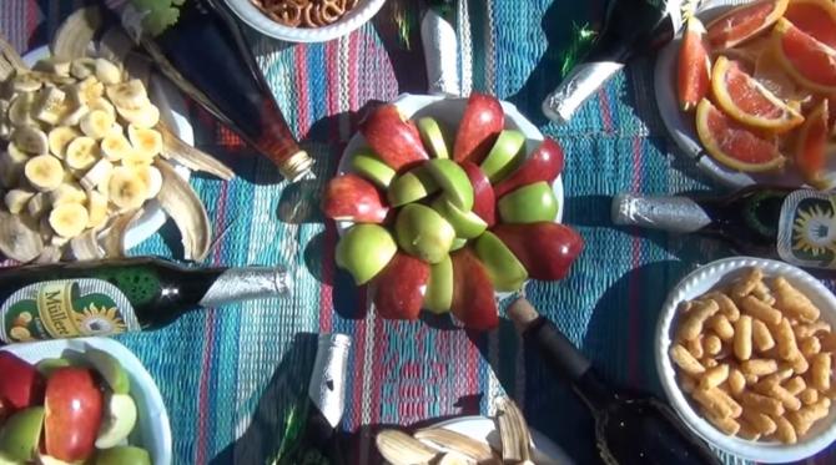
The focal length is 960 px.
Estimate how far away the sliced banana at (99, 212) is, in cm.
85.3
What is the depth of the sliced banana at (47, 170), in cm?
83.6
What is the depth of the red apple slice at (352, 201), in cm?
87.5
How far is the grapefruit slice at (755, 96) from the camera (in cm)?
94.5
